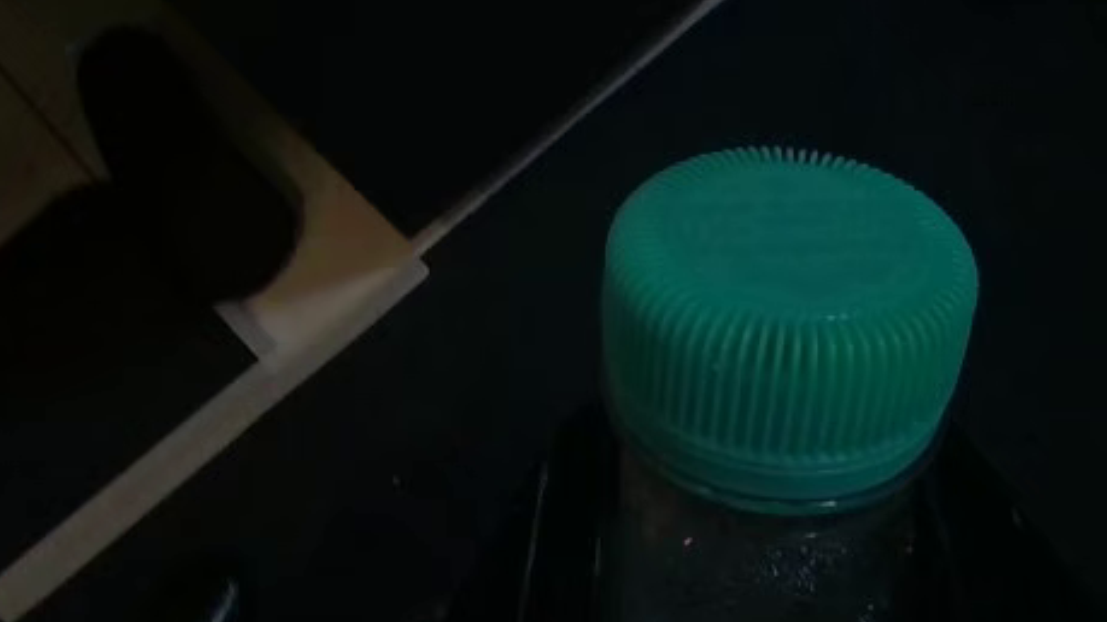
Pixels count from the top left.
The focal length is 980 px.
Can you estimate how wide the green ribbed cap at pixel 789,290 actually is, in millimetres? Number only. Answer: 27
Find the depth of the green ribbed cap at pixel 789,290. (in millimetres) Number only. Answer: 67
